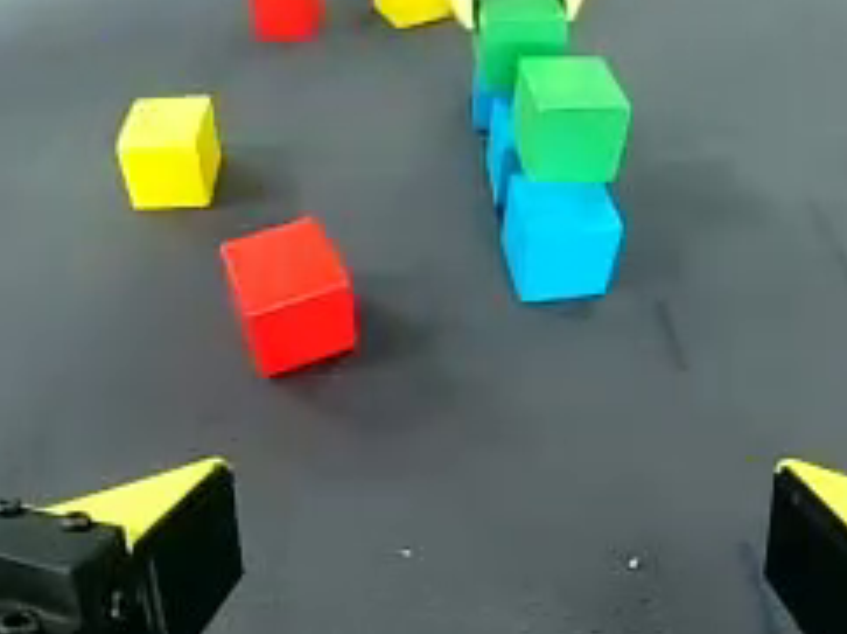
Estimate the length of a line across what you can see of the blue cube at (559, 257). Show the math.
True size ≈ 3.7 cm
Endpoints: (555, 298), (567, 183)
Size in the image = √((567 - 555)² + (298 - 183)²) = 116 px
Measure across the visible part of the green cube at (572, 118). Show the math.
True size ≈ 4.0 cm
Endpoints: (572, 57), (572, 180)
Size in the image = 180 - 57 = 123 px
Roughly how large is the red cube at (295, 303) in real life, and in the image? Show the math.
True size ≈ 3.9 cm
Endpoints: (270, 228), (314, 357)
Size in the image = √((314 - 270)² + (357 - 228)²) = 136 px
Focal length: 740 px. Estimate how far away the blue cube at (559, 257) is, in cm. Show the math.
Depth = focal length × true size / size in the image = 740 × 3.7 / 116 = 23.6 cm
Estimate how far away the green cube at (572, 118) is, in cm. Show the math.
Depth = focal length × true size / size in the image = 740 × 4.0 / 123 = 24.1 cm
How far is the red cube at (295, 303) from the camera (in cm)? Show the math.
Depth = focal length × true size / size in the image = 740 × 3.9 / 136 = 21.2 cm
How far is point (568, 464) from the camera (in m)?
0.194
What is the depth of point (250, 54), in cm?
33.5
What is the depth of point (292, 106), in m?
0.305
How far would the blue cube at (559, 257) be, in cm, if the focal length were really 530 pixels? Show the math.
Depth = focal length × true size / size in the image = 530 × 3.7 / 116 = 16.9 cm
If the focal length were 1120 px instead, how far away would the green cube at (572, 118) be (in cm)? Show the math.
Depth = focal length × true size / size in the image = 1120 × 4.0 / 123 = 36.4 cm
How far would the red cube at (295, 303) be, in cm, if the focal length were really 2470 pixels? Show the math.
Depth = focal length × true size / size in the image = 2470 × 3.9 / 136 = 70.8 cm
